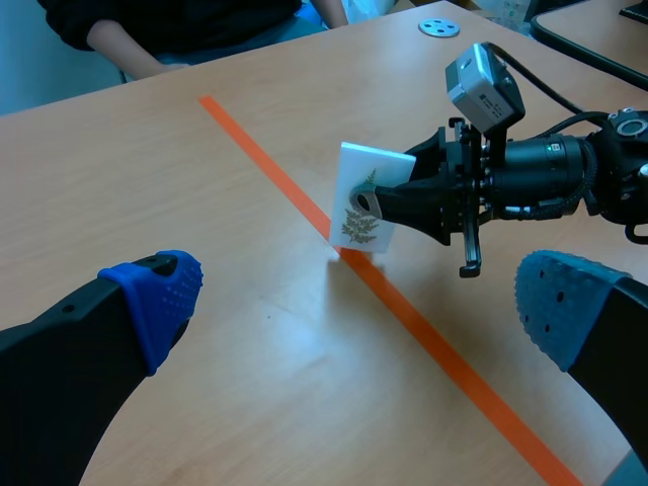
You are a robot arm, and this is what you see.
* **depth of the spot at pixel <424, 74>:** 63.1 cm
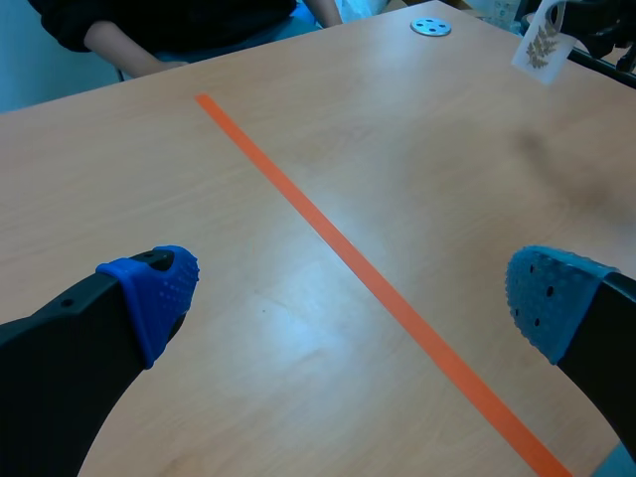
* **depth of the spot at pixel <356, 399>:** 29.9 cm
